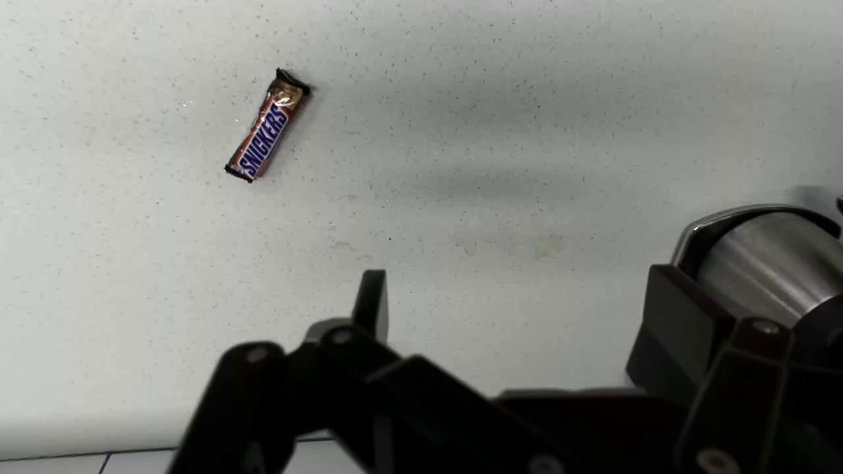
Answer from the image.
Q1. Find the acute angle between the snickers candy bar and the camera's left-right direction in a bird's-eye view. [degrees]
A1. 55

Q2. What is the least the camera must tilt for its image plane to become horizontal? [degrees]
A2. 32

